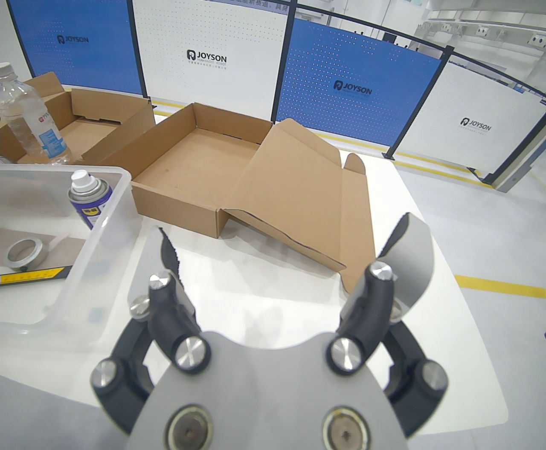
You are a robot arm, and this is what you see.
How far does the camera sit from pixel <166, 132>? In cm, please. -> That's 43.8 cm.
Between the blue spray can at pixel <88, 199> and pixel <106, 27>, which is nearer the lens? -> Pretty sure it's the blue spray can at pixel <88, 199>.
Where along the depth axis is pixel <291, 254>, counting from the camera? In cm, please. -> It's roughly 32.9 cm from the lens.
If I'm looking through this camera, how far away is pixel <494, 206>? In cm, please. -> 196.6 cm or so.
